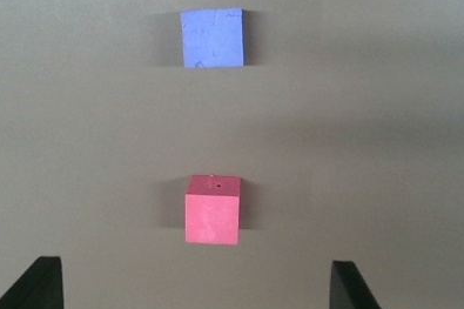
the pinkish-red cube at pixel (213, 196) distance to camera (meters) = 0.508
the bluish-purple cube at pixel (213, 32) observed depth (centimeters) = 46.3
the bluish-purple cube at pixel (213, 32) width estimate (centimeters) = 6.0
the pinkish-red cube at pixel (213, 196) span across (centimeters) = 5.9
